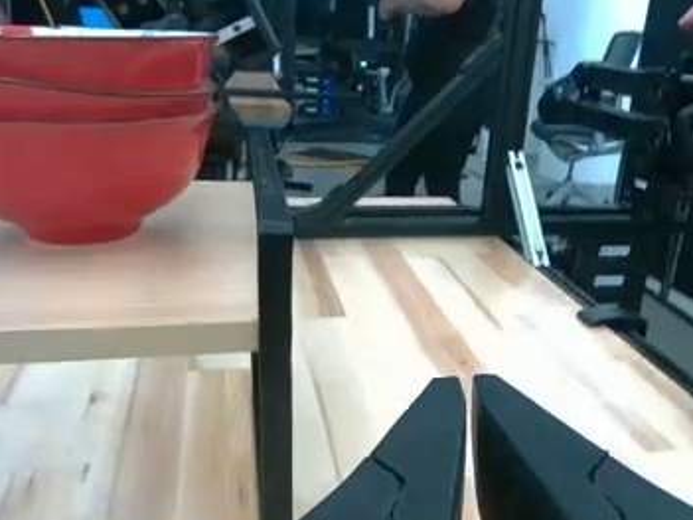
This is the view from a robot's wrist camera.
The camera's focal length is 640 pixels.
The camera sees pixel 384,479 at a depth of three inches.
In camera coordinates, pixel 510,422 has a depth of three inches.
From the viewpoint of this photo, pixel 362,408 is seventeen inches away.
Pixel 174,335 and pixel 190,74 are four inches apart.
By my estimate, pixel 174,335 is eight inches from the camera.
Of pixel 340,113 and pixel 461,410, the more distant from the viewpoint is pixel 340,113.
The actual distance between pixel 362,408 and pixel 384,479 is close to fifteen inches.
The camera is separated from pixel 190,74 by ten inches.
